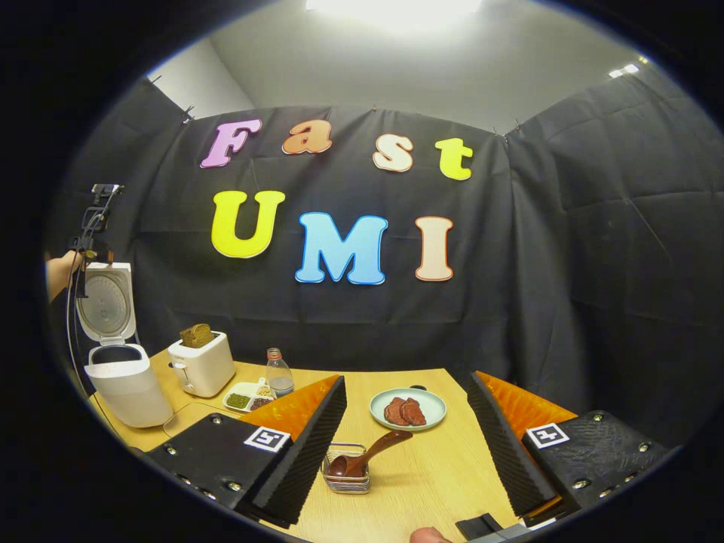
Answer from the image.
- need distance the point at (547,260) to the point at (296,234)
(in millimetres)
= 993
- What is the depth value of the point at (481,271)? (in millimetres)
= 924
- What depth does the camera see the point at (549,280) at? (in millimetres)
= 714
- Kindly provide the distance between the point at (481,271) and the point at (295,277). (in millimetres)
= 754
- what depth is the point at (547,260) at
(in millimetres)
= 738
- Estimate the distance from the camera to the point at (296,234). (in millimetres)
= 921
